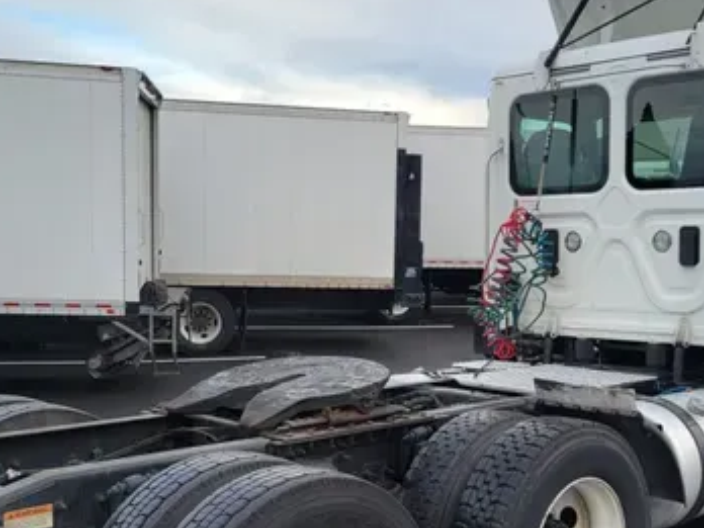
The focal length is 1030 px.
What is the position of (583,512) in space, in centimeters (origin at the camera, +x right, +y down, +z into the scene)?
(95, 102, 411)

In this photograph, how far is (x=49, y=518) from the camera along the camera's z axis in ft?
10.9

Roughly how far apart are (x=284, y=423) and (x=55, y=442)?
92 cm

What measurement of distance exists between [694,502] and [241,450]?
224 centimetres

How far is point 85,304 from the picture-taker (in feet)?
36.9

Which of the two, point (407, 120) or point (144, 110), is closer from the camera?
point (144, 110)

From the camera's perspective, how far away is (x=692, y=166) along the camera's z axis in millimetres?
5385

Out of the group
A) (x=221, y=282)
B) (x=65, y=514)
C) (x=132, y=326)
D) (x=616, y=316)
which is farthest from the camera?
(x=221, y=282)

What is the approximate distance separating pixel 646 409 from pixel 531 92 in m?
2.25

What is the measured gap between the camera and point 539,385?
4.57 m

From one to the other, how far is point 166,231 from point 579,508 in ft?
37.9

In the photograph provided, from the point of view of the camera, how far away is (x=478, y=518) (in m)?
3.59

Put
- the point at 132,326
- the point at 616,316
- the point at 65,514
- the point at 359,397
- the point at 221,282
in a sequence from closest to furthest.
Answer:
the point at 65,514 → the point at 359,397 → the point at 616,316 → the point at 132,326 → the point at 221,282

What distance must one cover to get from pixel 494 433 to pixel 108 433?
1.57 m

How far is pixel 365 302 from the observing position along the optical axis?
52.7 ft

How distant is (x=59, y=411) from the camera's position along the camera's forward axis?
4.43m

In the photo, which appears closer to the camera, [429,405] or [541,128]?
[429,405]

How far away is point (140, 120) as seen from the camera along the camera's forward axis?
38.9ft

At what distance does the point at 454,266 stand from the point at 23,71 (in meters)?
9.99

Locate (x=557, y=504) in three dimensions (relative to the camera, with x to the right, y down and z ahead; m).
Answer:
(0.81, 0.95, 3.94)

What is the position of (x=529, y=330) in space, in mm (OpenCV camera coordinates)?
(1056, 397, 6053)

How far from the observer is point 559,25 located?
21.1 ft
